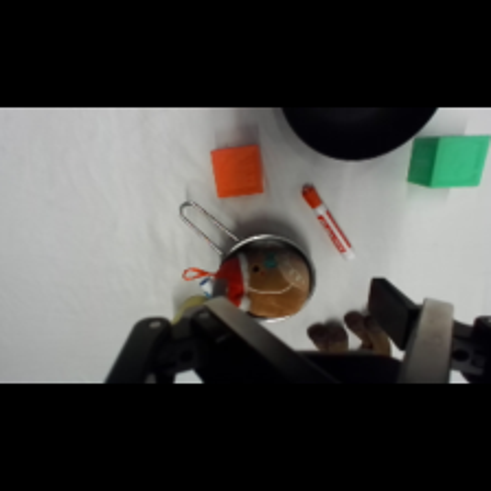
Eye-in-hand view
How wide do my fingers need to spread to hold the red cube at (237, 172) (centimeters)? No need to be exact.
6 centimeters.

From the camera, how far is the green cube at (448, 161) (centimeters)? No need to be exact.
29 centimeters.

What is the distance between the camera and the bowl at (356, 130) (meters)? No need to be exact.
0.32 meters.

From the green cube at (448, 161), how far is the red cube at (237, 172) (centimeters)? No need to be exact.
23 centimeters.

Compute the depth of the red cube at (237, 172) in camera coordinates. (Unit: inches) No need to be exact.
12 inches.

